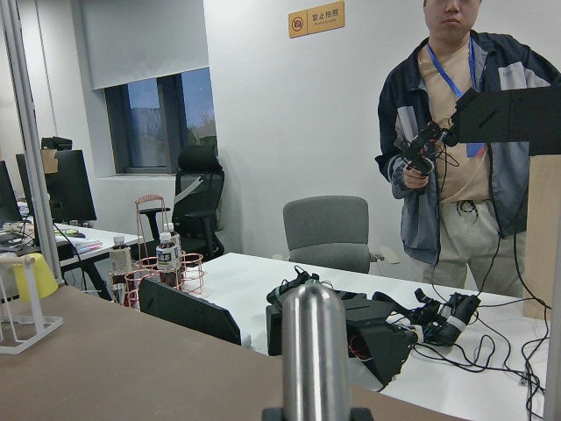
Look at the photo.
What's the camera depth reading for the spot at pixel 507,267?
1.37 metres.
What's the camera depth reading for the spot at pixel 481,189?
1.32 metres.
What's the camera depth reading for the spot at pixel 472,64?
1.24 metres.
